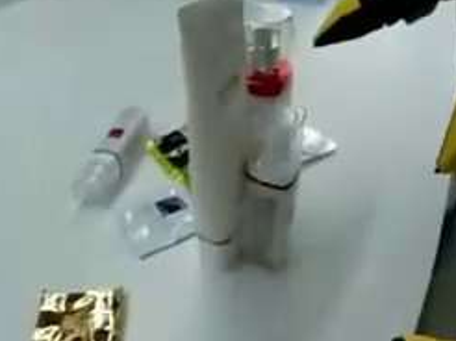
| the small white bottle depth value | 22.8 centimeters |
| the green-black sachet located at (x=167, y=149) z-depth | 39.2 centimeters |
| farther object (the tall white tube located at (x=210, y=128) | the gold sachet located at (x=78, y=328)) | The gold sachet |
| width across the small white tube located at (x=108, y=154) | 4.5 centimeters |
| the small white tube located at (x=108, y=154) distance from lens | 35.0 centimeters |
